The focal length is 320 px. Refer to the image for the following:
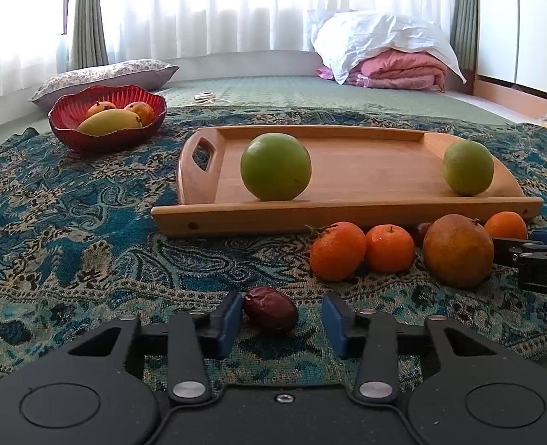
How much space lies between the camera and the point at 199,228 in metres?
0.23

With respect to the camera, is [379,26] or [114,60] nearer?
[379,26]

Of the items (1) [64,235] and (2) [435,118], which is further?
(2) [435,118]

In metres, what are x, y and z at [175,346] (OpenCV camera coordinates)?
(-0.027, 0.033, 0.079)

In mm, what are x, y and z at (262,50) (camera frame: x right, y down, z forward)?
(-65, -935, 1558)

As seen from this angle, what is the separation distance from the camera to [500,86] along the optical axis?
1247 millimetres

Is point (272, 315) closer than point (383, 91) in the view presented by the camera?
Yes

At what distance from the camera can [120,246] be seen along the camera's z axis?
0.708ft

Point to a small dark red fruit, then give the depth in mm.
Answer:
(270,309), 150 mm

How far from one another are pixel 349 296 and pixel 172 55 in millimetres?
1765

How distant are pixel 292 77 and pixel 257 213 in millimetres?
1564

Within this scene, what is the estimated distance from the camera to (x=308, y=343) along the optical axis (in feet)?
0.49

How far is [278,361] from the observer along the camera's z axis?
14.0 centimetres

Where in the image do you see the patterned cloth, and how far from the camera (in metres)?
(73,228), 0.238 metres

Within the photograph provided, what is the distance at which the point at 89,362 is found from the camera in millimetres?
64

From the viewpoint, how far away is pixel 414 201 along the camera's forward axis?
0.24 m

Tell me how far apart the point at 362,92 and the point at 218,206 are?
3.462 ft

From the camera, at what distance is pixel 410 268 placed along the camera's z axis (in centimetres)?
19.5

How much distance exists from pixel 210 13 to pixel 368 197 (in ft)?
5.40
